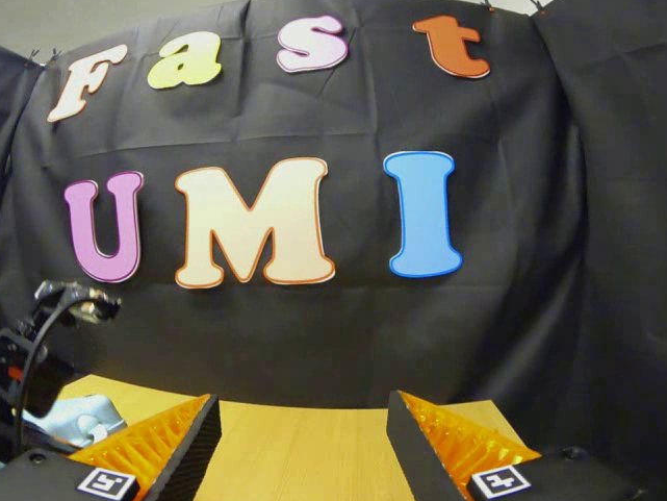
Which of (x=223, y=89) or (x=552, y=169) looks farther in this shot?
(x=223, y=89)

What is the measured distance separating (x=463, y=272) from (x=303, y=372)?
46.7cm

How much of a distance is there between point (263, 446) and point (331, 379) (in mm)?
256

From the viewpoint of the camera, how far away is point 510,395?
723mm

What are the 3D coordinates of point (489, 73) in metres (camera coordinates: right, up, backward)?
(0.450, 0.565, -0.743)

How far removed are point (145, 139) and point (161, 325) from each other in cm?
59.0

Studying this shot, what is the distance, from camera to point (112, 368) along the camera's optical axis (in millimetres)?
787

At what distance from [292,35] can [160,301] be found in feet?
3.101

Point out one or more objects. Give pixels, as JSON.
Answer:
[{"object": "suitcase", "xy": [78, 419]}]

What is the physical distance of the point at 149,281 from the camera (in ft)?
2.538

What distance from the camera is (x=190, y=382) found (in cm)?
77.8

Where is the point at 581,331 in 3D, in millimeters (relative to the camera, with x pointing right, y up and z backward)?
(683, -238, -702)

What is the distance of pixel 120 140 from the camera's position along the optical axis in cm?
78.7

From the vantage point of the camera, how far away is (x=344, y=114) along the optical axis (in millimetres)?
788

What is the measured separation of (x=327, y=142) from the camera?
78.7 cm

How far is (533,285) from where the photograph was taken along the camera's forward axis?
0.721m

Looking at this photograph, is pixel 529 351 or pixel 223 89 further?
pixel 223 89
